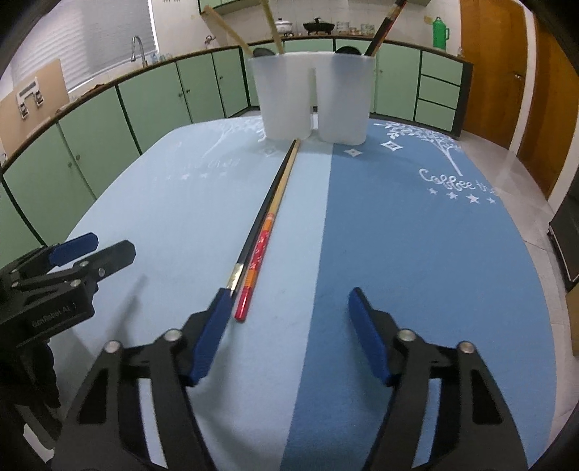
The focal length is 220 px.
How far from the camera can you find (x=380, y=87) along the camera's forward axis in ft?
4.82

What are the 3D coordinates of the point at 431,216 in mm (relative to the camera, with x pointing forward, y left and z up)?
(171, -128, 18)

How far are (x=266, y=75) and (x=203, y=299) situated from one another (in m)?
0.25

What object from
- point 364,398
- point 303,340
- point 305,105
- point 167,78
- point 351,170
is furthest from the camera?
point 167,78

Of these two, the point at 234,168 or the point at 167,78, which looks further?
the point at 167,78

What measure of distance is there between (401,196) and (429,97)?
1.93m

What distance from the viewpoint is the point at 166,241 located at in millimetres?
178

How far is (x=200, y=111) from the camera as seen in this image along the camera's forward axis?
4.879 feet

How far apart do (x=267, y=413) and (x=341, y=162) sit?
24.1cm

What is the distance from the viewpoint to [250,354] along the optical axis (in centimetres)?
11.3

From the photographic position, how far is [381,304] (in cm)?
12.6

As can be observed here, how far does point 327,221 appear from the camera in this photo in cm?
17.6

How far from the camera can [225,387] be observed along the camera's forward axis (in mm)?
99

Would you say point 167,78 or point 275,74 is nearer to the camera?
point 275,74

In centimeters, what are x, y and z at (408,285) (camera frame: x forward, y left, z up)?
(13.2, -7.9, -3.3)

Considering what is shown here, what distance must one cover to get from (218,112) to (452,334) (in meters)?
2.11

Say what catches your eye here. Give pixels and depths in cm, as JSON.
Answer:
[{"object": "darker blue mat", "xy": [416, 254], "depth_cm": 14.8}, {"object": "white holder", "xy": [285, 98], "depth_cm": 23.7}]

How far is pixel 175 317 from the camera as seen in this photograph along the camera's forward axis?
13.0 cm
